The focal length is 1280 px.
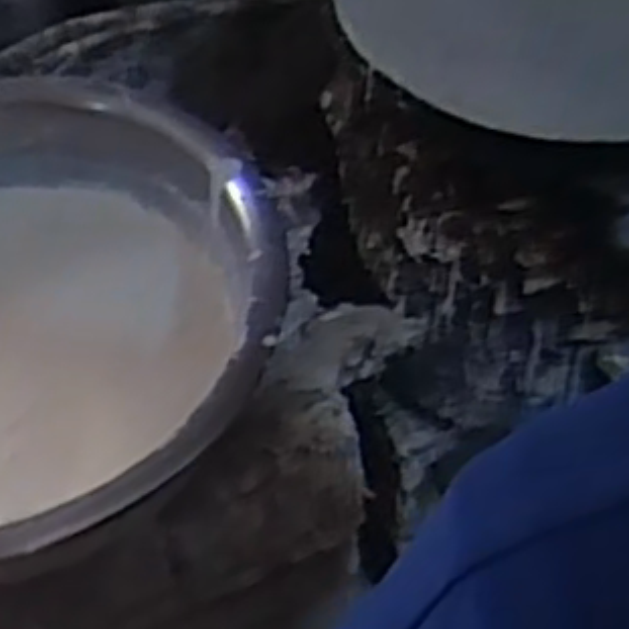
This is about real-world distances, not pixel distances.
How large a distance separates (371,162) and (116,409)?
314 mm

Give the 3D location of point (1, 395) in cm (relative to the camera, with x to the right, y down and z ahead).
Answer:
(-27.1, 7.0, 109.5)

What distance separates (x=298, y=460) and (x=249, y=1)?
0.55 meters

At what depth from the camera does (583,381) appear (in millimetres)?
1239

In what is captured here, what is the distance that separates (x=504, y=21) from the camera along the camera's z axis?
1.07 m

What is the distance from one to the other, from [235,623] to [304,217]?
0.45 m

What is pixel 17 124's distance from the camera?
121.0 cm

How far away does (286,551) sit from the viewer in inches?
49.03

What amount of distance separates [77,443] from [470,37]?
46.9 cm

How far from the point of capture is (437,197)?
109.9 cm

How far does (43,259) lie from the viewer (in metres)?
1.22

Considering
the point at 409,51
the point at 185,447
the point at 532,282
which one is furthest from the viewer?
the point at 532,282

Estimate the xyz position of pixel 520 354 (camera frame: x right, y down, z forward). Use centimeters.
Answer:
(19.6, 3.9, 122.7)

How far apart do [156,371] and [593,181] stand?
1.338 ft

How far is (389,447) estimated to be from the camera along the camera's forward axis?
1406mm

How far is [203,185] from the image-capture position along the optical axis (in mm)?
1155

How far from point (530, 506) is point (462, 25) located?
875mm

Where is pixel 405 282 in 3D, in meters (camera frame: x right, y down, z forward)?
(0.086, -0.031, 1.223)

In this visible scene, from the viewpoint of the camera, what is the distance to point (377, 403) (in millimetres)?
1376

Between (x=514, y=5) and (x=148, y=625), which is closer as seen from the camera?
(x=514, y=5)

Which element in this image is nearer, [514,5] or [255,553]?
[514,5]

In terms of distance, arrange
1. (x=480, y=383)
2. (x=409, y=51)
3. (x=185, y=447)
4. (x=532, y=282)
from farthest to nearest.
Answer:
1. (x=480, y=383)
2. (x=532, y=282)
3. (x=409, y=51)
4. (x=185, y=447)

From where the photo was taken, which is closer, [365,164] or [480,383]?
[365,164]
